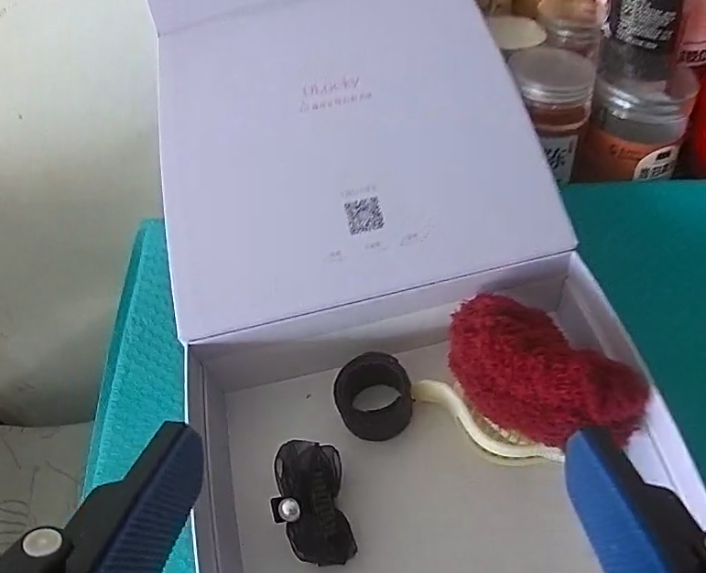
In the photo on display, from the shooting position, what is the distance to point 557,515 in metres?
0.265

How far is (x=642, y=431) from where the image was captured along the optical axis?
255 mm

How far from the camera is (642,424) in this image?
0.830ft

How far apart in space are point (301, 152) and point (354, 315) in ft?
0.331

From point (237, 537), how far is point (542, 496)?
0.163 metres

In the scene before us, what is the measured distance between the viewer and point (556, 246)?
11.83 inches

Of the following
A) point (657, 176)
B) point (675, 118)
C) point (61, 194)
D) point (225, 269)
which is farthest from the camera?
point (61, 194)

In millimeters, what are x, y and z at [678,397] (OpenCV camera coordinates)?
(193, 68, 293)

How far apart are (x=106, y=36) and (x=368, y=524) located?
0.424 metres

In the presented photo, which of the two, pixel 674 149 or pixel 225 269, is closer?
pixel 225 269

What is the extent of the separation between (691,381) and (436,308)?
168 mm

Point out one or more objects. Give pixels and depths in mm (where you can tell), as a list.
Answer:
- black ring (374, 405)
- red knitted brush (537, 378): 242 mm

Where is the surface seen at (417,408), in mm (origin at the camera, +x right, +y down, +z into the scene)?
(36, 70, 316)

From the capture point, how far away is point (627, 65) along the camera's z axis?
0.331m

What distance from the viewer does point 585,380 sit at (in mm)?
232

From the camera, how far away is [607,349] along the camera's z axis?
11.07 inches

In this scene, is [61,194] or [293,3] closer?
[293,3]

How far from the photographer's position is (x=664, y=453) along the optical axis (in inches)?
9.28
